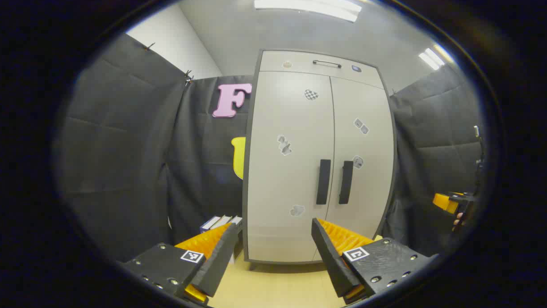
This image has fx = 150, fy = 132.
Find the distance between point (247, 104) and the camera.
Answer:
Approximately 38.8 inches
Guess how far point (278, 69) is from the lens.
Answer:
Approximately 17.4 inches
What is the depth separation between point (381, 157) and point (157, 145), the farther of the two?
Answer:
Approximately 14.0 inches
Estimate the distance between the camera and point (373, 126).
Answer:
Approximately 16.1 inches
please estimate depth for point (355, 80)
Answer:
Approximately 16.6 inches
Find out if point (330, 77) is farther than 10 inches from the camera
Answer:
Yes
